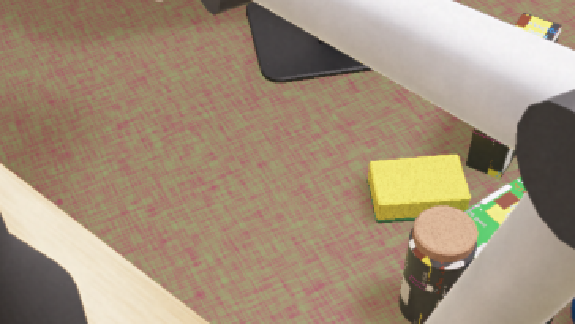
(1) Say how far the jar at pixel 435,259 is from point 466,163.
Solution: I'd say 26.1 centimetres.
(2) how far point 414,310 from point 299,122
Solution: I'd say 31.4 centimetres.
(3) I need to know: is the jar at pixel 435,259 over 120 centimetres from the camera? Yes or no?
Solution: No
